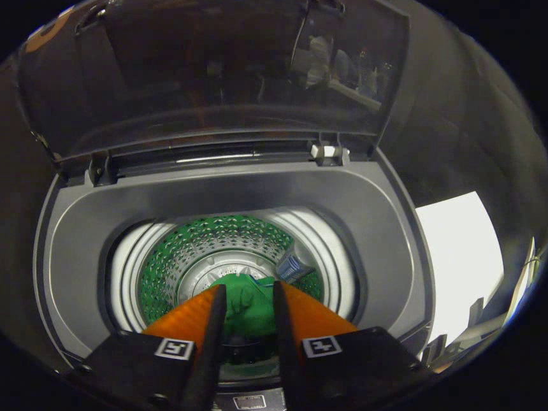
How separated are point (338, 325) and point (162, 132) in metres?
0.239

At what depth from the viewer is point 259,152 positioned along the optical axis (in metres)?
0.222

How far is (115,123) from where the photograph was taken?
14.8cm

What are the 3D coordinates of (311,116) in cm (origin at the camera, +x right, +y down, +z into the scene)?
(4.4, -11.1, 20.5)

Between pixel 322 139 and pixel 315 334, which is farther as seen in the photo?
pixel 322 139

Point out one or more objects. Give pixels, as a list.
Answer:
- bright white panel (458, 261)

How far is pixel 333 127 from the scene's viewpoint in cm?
22.2

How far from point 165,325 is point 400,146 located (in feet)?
3.445

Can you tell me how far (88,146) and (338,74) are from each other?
11.54 inches

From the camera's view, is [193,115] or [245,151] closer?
[193,115]

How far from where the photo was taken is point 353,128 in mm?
227

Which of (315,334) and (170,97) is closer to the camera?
(315,334)

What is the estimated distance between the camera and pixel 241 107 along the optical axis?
17.9 cm

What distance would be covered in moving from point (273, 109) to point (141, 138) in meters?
0.145

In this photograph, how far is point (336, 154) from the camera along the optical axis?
0.731 ft

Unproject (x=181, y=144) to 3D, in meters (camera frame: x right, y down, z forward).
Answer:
(-0.099, -0.076, 0.196)

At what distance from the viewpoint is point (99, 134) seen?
149 mm

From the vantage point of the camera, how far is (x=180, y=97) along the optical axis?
0.153 m
